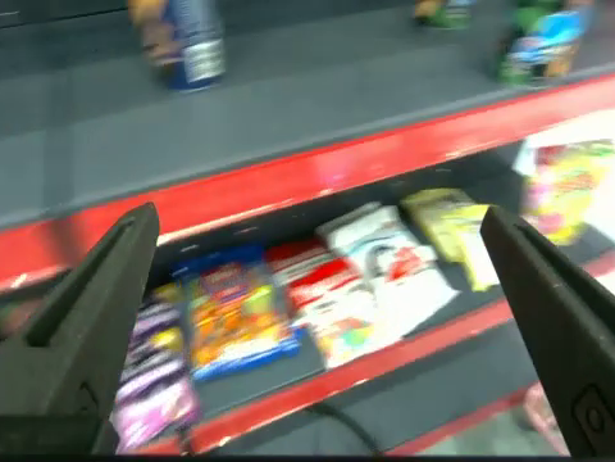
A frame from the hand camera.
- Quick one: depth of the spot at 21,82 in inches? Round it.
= 19
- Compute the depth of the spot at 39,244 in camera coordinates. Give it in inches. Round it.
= 12
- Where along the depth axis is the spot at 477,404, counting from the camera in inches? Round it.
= 40
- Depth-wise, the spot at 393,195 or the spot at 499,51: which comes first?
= spot at 499,51
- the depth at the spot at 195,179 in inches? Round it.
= 13
